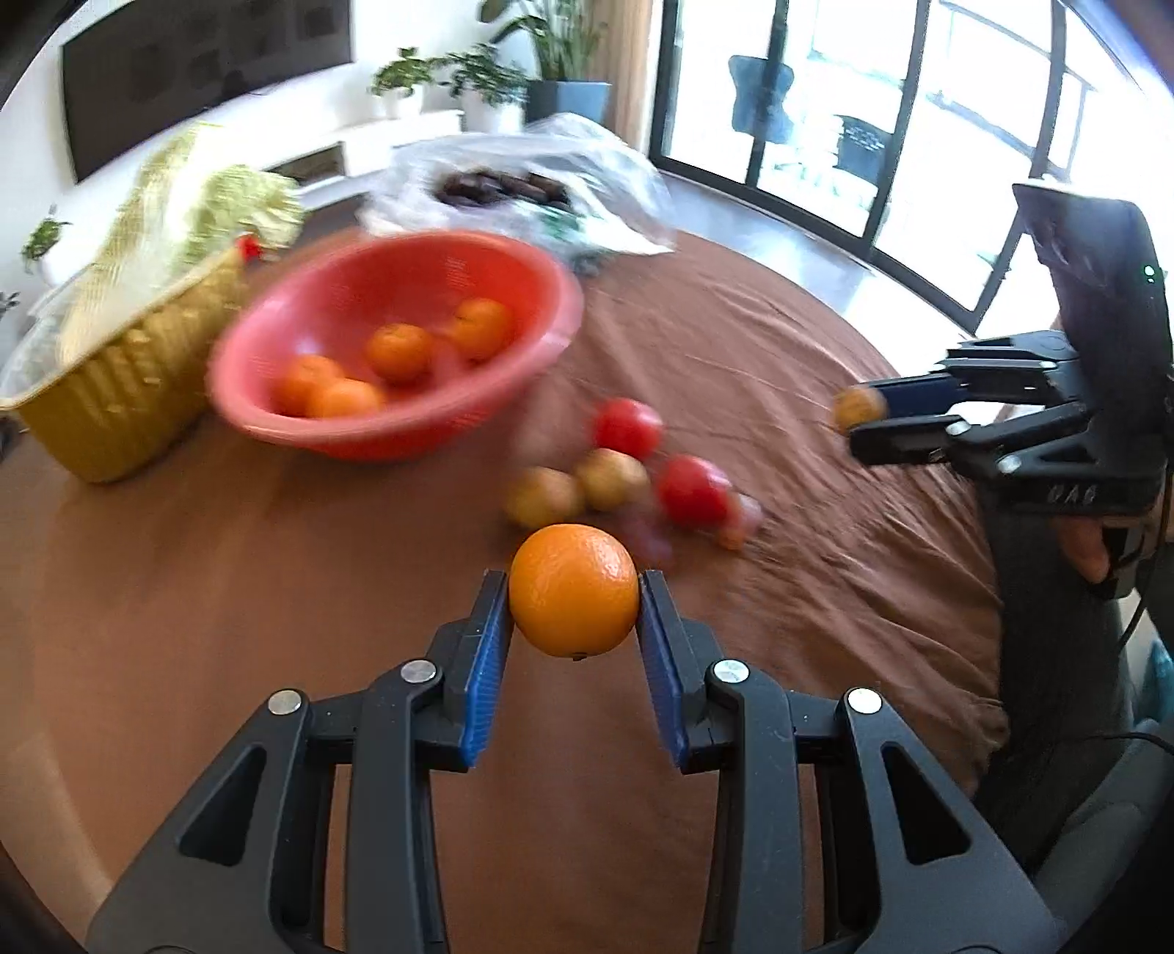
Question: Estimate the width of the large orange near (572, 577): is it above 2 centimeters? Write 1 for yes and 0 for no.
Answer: 1

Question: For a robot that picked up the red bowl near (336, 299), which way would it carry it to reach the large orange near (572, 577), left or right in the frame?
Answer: Right

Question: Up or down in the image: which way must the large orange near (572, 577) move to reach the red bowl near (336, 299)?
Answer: Up

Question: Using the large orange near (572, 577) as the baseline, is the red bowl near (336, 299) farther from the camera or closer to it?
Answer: Farther

